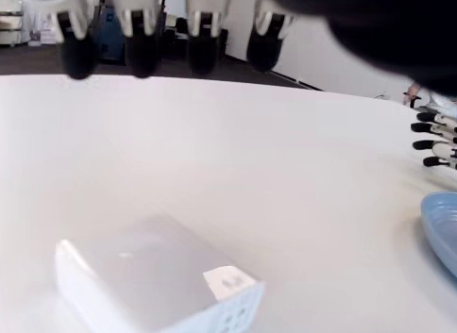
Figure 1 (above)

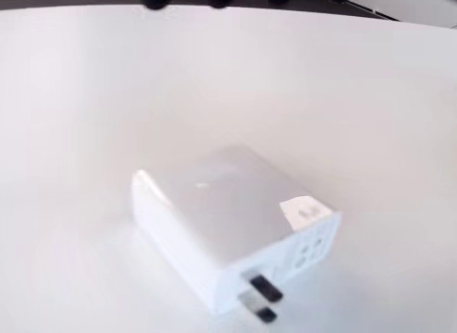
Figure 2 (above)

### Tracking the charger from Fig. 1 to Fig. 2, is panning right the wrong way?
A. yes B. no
B.

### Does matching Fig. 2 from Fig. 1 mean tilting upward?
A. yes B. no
B.

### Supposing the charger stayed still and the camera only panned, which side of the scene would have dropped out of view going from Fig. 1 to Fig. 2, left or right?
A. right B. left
A.

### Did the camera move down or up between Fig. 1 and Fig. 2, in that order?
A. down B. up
A.

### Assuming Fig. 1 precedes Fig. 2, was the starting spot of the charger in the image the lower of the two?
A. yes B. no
A.

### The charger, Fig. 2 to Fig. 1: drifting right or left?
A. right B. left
B.

